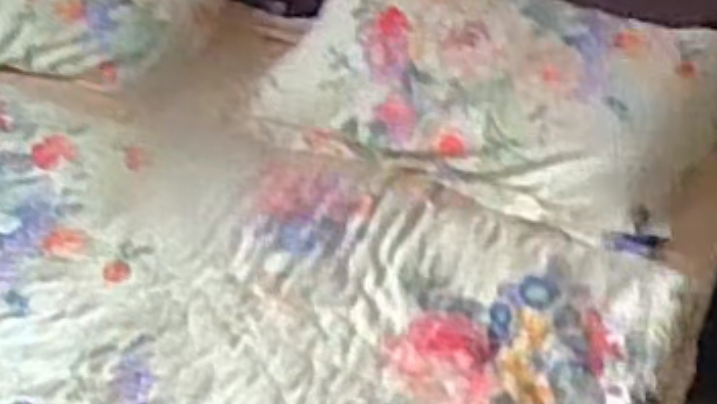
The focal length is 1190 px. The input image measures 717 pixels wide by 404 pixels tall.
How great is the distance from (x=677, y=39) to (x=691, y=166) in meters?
0.185

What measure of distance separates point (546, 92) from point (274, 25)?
1.911 ft

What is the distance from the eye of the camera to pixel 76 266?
140.6 cm

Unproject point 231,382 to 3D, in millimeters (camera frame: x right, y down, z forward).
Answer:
(-138, 197, 1286)

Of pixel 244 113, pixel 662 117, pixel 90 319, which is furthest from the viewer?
pixel 244 113

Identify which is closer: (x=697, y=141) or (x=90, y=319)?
(x=90, y=319)

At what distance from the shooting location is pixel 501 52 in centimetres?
180.3

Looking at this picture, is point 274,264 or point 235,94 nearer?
point 274,264

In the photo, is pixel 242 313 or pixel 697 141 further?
pixel 697 141

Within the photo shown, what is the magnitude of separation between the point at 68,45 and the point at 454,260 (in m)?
0.880

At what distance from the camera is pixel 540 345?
4.400 ft

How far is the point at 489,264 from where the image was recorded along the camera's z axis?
1412 millimetres

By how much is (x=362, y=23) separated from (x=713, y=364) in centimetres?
86.3

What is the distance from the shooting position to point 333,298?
4.583 feet

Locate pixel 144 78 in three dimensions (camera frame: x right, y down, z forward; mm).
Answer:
(-354, -204, 1946)

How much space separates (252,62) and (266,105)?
11.7 cm

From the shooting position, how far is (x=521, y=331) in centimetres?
135.5

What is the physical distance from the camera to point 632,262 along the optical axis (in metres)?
1.408

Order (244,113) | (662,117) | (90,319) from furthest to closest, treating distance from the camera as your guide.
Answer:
1. (244,113)
2. (662,117)
3. (90,319)

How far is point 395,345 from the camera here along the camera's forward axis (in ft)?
4.414

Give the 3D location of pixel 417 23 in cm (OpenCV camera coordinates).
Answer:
(9.1, -27.8, 186.6)

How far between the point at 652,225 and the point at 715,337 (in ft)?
1.683

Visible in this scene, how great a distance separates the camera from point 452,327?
1.361m
